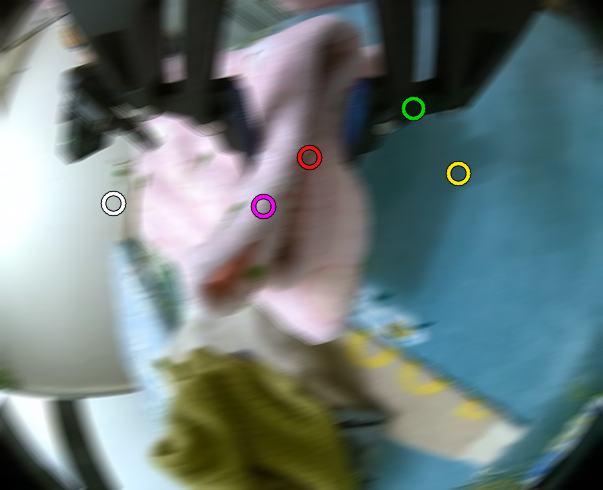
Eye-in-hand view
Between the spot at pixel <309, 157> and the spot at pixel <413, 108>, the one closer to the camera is the spot at pixel <413, 108>.
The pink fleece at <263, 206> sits 9 centimetres from the camera.
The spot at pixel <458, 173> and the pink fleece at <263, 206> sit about 25 centimetres from each other.
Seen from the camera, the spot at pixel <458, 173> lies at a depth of 23 centimetres.
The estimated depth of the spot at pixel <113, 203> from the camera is 181 centimetres.
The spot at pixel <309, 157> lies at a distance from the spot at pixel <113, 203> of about 265 centimetres.
